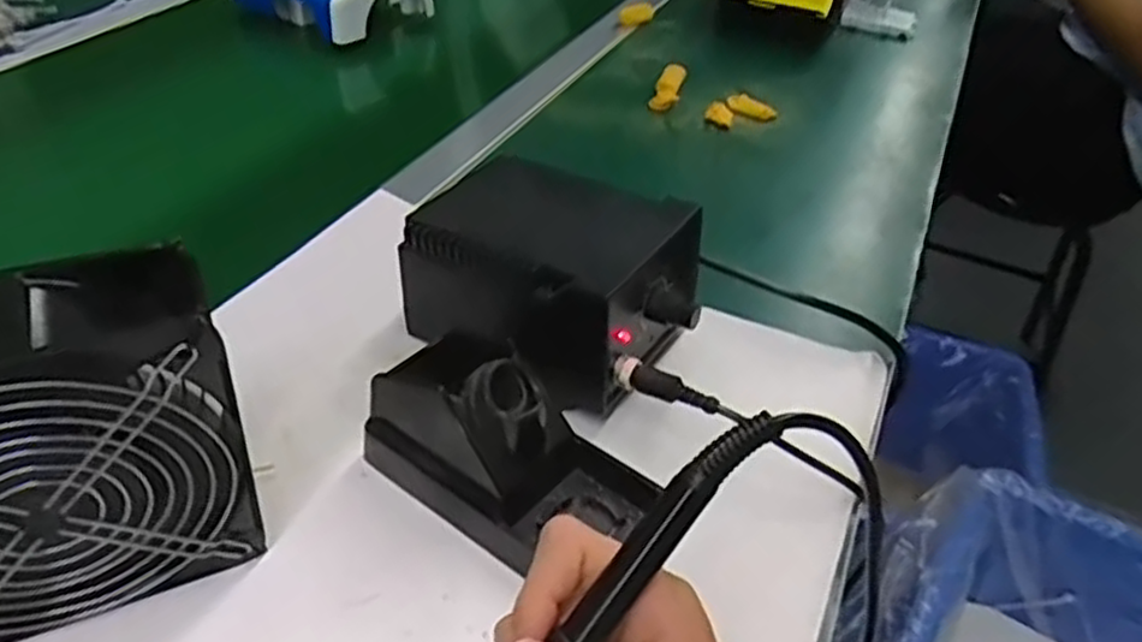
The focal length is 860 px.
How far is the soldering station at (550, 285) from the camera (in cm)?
50.8
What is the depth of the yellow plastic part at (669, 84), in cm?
83.7
